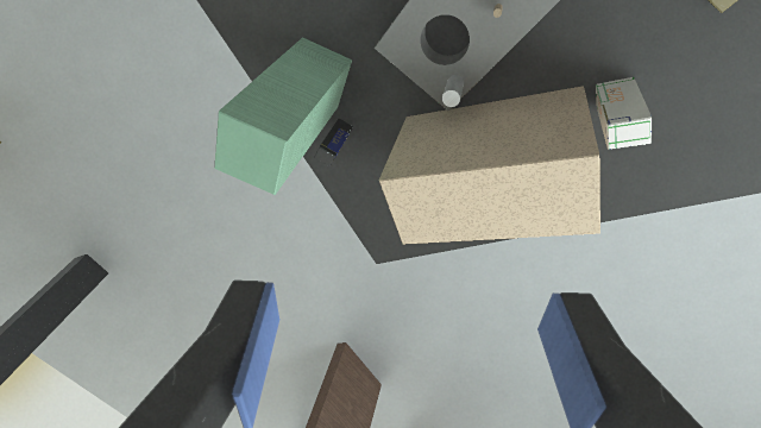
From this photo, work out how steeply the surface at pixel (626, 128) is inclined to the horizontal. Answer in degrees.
1
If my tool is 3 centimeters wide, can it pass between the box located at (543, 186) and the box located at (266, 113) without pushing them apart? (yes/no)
yes
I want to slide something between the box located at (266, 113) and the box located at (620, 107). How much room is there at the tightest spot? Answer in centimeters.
20
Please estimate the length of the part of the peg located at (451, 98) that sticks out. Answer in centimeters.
3
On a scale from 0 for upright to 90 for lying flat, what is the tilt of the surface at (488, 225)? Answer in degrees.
90
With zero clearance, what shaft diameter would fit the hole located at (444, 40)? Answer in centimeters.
4
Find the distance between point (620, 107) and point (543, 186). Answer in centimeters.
8
